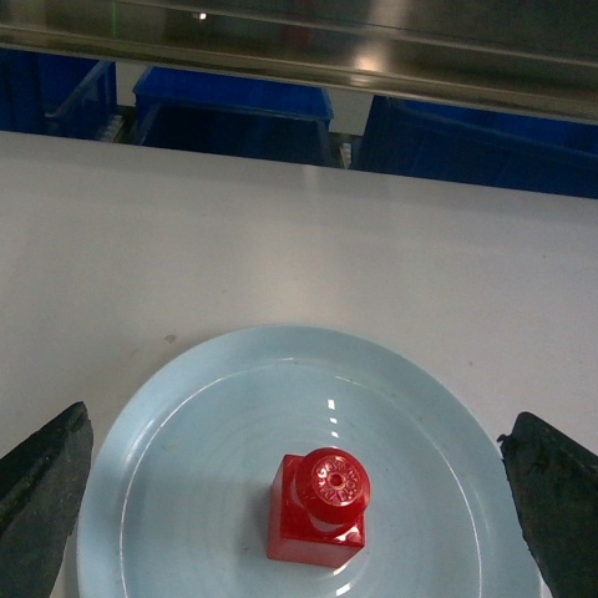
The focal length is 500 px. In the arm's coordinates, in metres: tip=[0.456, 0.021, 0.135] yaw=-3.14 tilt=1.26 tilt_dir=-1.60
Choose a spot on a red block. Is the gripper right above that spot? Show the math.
Red block: at (324, 511)
Going straight down, the gripper lands at: (243, 577)
Gap right in the picture: about 0.022 m
Gap up in the picture: about 0.009 m
Picture right, in the arm's axes = (cos(yaw), sin(yaw)) = (cos(-3.14), sin(-3.14)) = (-1.000, -0.002)
Picture up, in the arm's axes = (-sin(yaw), cos(yaw)) = (0.002, -1.000)
Move = gap right * picture right + gap up * picture up = 0.022 * (-1.000, -0.002) + 0.009 * (0.002, -1.000) = (-0.022, -0.009) m
New position = tip + move = (0.456, 0.021) + (-0.022, -0.009) = (0.434, 0.012) m
Length of the move = sqrt((-0.022)^2 + (-0.009)^2) = 0.024 m
Lined up (within 0.02 m)? 0.024 >= 0.02, so no
